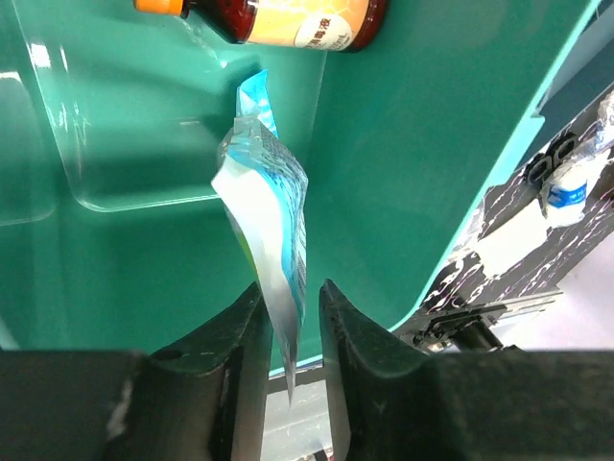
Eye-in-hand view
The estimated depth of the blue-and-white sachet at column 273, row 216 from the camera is 10.3 cm.
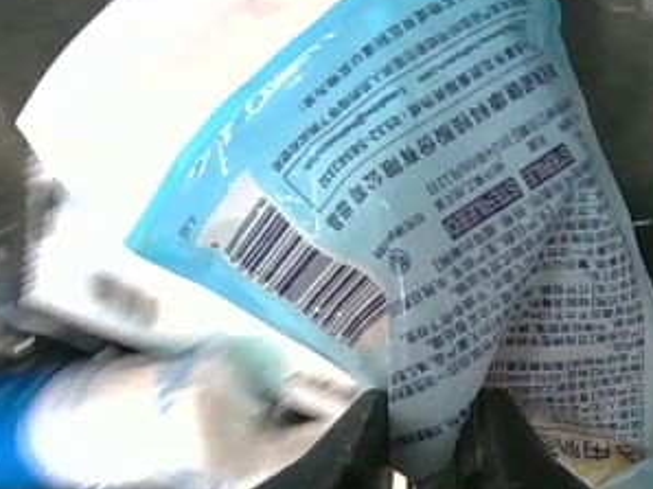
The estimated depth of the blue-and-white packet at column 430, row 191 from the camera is 13.1 cm.
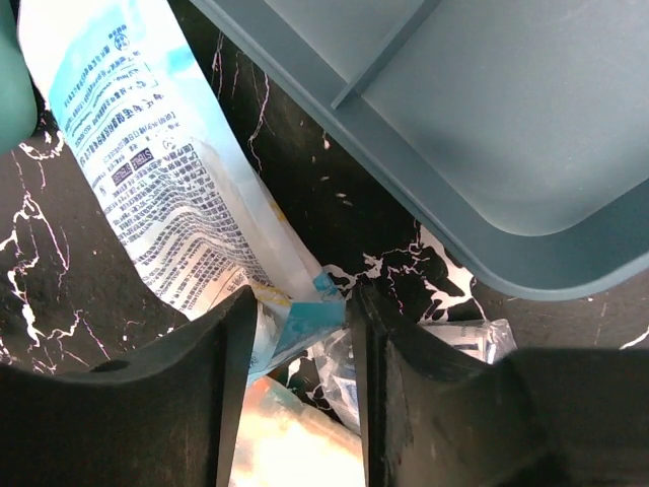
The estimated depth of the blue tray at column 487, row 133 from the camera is 11.1 cm.
